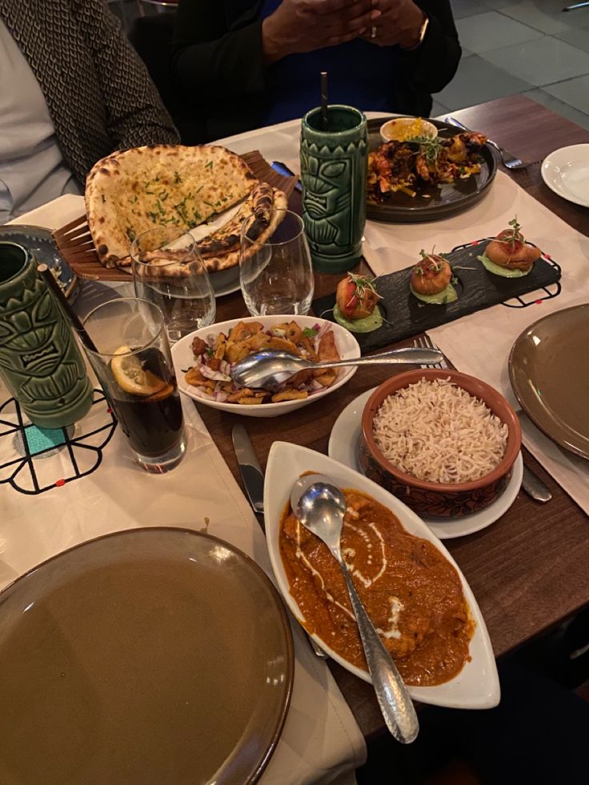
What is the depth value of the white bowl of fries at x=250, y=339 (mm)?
653 millimeters, roughly.
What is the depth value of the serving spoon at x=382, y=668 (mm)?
460 millimeters, roughly.
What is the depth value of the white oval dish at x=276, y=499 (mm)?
533 millimeters, roughly.
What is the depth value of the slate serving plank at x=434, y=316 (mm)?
716 millimeters, roughly.
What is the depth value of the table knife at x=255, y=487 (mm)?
583 millimeters, roughly.
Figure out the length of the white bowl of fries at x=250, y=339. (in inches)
It's 6.4 inches long.
